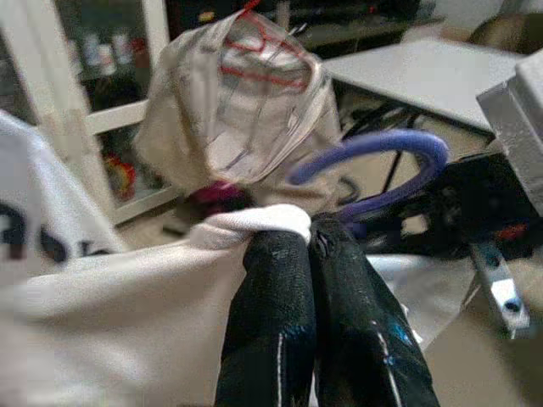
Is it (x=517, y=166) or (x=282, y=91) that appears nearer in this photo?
(x=517, y=166)

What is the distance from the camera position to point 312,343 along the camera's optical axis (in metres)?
0.060

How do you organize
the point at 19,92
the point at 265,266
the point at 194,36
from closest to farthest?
the point at 265,266, the point at 194,36, the point at 19,92

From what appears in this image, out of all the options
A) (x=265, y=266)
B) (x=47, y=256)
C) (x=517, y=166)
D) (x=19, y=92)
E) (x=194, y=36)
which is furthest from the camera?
(x=19, y=92)

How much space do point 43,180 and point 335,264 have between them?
393mm

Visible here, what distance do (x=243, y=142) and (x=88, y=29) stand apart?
22.24 inches

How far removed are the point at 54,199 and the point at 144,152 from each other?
0.447 m

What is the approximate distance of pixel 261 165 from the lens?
2.405 feet

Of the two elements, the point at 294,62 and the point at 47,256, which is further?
the point at 294,62

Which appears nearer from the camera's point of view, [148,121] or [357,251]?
[357,251]

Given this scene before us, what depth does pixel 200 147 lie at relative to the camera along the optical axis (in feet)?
2.337

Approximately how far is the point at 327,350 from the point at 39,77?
104.9 centimetres

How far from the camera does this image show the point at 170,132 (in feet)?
2.467

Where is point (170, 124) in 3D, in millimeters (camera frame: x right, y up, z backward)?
(-217, 170, -739)

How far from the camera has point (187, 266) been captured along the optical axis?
93 millimetres

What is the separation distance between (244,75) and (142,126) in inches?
10.68

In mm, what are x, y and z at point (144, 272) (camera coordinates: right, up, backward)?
(-36, -19, -97)

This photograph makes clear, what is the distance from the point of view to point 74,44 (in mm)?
917

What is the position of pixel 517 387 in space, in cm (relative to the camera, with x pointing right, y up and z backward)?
(63.0, -47.4, -88.2)

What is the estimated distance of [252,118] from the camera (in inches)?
29.26

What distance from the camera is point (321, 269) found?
7.2 cm

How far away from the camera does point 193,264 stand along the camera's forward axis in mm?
93

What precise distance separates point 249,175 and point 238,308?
0.662 m
